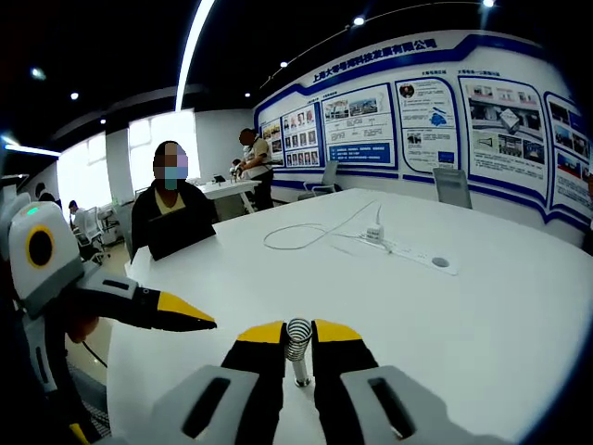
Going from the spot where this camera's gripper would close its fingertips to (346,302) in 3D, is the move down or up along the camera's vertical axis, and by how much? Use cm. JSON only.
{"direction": "down", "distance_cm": 4.7}

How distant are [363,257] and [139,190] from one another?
16.002ft

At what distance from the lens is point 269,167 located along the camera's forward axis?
2.546m

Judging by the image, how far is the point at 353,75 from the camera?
193.3cm

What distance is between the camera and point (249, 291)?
0.315 m

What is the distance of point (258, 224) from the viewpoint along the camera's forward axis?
0.658m

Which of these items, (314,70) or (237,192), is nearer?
(237,192)

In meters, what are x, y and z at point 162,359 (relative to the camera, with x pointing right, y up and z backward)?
(-0.181, -0.172, -0.165)

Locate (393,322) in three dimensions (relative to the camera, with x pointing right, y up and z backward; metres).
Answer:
(0.123, -0.123, -0.216)

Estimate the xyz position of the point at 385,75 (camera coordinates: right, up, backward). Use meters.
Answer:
(1.011, 1.809, -1.595)

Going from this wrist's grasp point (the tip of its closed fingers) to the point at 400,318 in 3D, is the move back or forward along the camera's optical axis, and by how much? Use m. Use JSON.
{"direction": "forward", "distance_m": 0.093}

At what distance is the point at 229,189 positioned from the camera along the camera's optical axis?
2.063 m

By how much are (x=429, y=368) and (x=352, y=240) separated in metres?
0.359

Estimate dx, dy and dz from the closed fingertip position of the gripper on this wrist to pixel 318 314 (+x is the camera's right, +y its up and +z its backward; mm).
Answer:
(21, -57, -126)

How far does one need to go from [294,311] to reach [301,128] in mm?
3440

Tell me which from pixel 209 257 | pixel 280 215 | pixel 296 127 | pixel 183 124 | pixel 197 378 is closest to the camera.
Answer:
pixel 197 378

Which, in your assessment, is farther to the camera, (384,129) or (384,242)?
(384,129)

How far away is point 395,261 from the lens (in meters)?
0.353

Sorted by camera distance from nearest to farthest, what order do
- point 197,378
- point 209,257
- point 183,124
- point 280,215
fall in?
point 197,378, point 209,257, point 280,215, point 183,124

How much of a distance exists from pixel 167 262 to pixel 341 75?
2.939 metres

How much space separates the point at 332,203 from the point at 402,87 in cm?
189.4

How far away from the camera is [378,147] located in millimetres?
2106

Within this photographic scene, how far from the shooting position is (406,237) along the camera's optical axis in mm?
448

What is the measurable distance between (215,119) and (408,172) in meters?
4.448

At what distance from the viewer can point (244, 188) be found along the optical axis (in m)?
2.159

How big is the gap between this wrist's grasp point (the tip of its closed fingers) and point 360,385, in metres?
0.082

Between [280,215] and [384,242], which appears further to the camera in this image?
[280,215]
